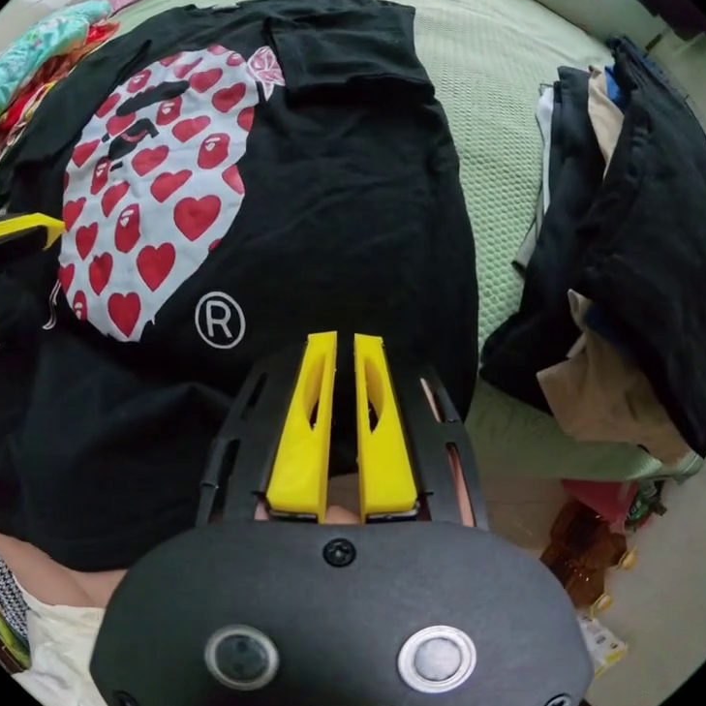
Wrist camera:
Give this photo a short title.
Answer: Gripper over laundry
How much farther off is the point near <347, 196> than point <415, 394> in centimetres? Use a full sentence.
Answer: Relative to point <415, 394>, the point near <347, 196> is further back by 7 centimeters.
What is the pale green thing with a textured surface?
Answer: It is a fabric cover spread over what looks like a bed.
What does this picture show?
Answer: A gripper with yellow jaws is held over a black T-shirt with a heart-patterned print, laid on a pale green cover beside a pile of dark and tan clothes.
